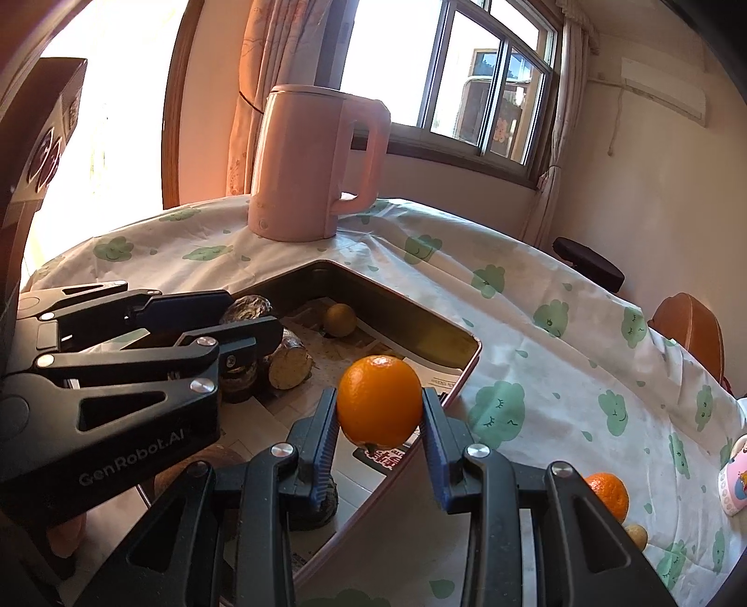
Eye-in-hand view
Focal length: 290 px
Is it false that the stool @ [587, 262] sits left of the photo's centre?
Answer: yes
If a grayscale depth render shows close things white and distant things black, which would be whiter, the small round olive-brown fruit @ [341, 319] or the orange @ [379, 392]?
Answer: the orange
From the camera, which is not to the right of the other, the stool @ [587, 262] or the orange @ [379, 392]?
Answer: the orange
